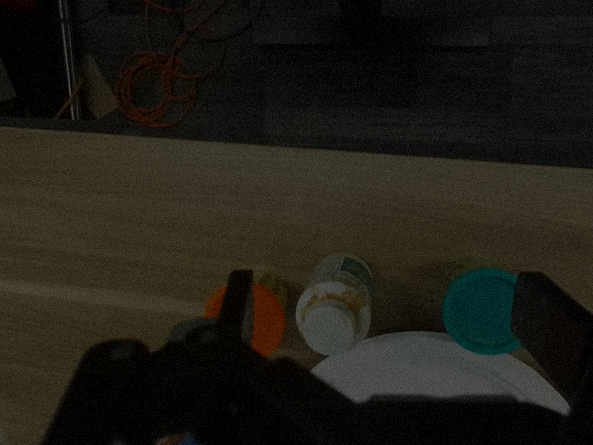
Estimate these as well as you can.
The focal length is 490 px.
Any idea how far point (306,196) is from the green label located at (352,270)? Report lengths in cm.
About 6.6 centimeters
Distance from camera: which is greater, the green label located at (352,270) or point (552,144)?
Point (552,144)
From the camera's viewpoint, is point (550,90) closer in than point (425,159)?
No
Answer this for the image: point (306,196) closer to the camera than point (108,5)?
Yes
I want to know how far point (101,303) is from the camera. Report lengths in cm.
About 37.9 centimeters
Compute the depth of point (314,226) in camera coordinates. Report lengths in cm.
About 34.0 centimeters
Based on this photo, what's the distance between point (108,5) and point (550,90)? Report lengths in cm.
About 126.2 centimeters
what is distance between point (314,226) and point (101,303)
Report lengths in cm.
About 18.0 centimeters
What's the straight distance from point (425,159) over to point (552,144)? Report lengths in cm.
About 114.7 centimeters
